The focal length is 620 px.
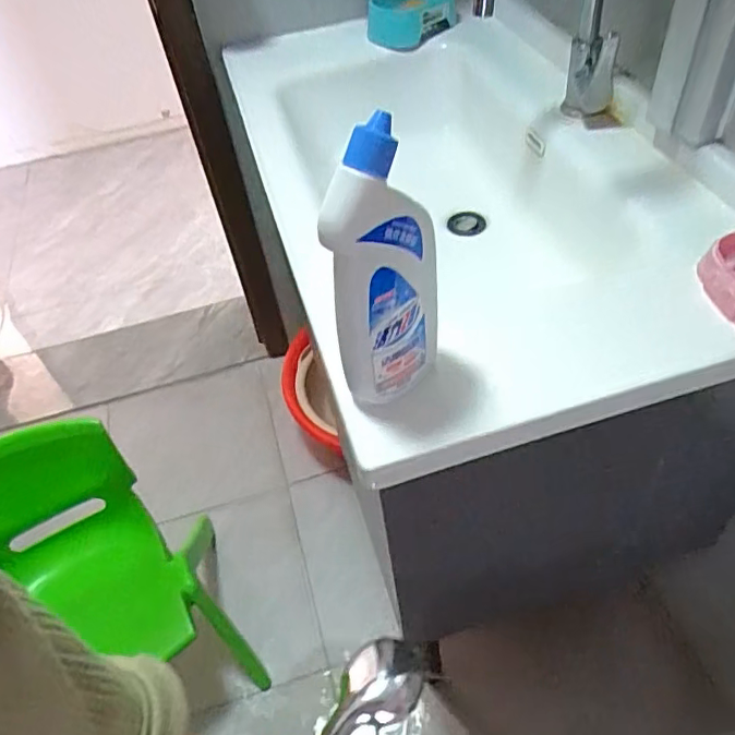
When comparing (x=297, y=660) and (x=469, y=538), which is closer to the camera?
(x=469, y=538)

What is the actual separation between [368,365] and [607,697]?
830 mm

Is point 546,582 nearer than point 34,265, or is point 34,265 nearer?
point 546,582

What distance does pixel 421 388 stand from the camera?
1.809 feet

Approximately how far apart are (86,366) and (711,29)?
5.159ft

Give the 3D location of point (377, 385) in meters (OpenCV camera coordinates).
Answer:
(0.009, 0.015, 0.520)

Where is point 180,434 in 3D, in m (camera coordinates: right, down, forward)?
(-0.461, 0.164, 1.543)

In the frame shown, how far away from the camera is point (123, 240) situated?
196.5 centimetres

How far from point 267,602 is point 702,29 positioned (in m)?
1.18

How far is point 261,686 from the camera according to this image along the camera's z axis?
1.15m

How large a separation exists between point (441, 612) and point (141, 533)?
0.52 metres

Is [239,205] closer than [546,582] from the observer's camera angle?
No

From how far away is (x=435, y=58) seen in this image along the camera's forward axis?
3.372 feet

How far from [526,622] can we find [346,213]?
2.825 ft

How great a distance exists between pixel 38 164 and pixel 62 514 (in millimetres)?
1680

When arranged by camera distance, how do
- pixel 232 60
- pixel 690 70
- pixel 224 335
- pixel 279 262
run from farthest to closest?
1. pixel 224 335
2. pixel 279 262
3. pixel 232 60
4. pixel 690 70

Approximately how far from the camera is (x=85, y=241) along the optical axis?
201.3 cm

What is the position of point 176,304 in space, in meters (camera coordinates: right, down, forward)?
(-0.557, -0.183, 1.808)

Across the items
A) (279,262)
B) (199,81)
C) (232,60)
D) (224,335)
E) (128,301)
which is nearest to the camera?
(232,60)

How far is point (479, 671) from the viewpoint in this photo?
104.8 centimetres

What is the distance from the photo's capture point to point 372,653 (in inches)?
25.98

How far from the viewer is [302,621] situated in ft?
4.03

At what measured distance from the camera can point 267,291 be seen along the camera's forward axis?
63.78 inches
